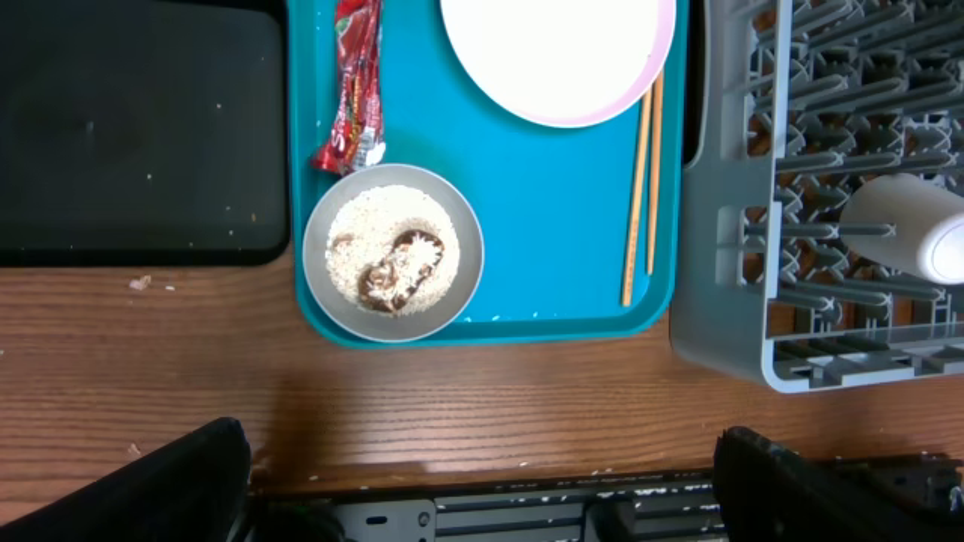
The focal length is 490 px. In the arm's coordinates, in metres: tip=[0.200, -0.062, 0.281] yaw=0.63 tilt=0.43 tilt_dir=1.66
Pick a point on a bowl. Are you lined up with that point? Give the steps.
Bowl: pixel (380, 328)
Where the gripper would land: (397, 287)
Offset right in the image ~ -0.013 m
Offset up in the image ~ -0.028 m
Image right, in the arm's axes = (cos(yaw), sin(yaw)) = (cos(0.63), sin(0.63)) = (0.808, 0.589)
Image up, in the arm's axes = (-sin(yaw), cos(yaw)) = (-0.589, 0.808)
Move = offset right * image right + offset up * image up = -0.013 * (0.808, 0.589) + (-0.028) * (-0.589, 0.808) = (0.006, -0.030) m
New position = tip + move = (0.200, -0.062) + (0.006, -0.030) = (0.206, -0.092) m
Distance to move = sqrt(0.006**2 + (-0.030)**2) = 0.031 m
Lined up (within 0.02 m)? 0.031 >= 0.02, so no
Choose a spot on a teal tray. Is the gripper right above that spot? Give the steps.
Teal tray: pixel (547, 190)
Where the gripper would land: (397, 287)
Offset right in the image ~ 0.121 m
Offset up in the image ~ 0.073 m
Image right, in the arm's axes = (cos(yaw), sin(yaw)) = (cos(0.63), sin(0.63)) = (0.808, 0.589)
Image up, in the arm's axes = (-sin(yaw), cos(yaw)) = (-0.589, 0.808)
Move = offset right * image right + offset up * image up = 0.121 * (0.808, 0.589) + 0.073 * (-0.589, 0.808) = (0.055, 0.130) m
New position = tip + move = (0.200, -0.062) + (0.055, 0.130) = (0.255, 0.068) m
Distance to move = sqrt(0.055**2 + 0.130**2) = 0.141 m
Lined up (within 0.02 m)? 0.141 >= 0.02, so no
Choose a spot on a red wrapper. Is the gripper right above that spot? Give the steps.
Red wrapper: pixel (353, 151)
Where the gripper would land: (397, 287)
Offset right in the image ~ -0.029 m
Offset up in the image ~ 0.092 m
Image right, in the arm's axes = (cos(yaw), sin(yaw)) = (cos(0.63), sin(0.63)) = (0.808, 0.589)
Image up, in the arm's axes = (-sin(yaw), cos(yaw)) = (-0.589, 0.808)
Move = offset right * image right + offset up * image up = -0.029 * (0.808, 0.589) + 0.092 * (-0.589, 0.808) = (-0.078, 0.057) m
New position = tip + move = (0.200, -0.062) + (-0.078, 0.057) = (0.122, -0.005) m
Distance to move = sqrt((-0.078)**2 + 0.057**2) = 0.097 m
Lined up (within 0.02 m)? 0.097 >= 0.02, so no
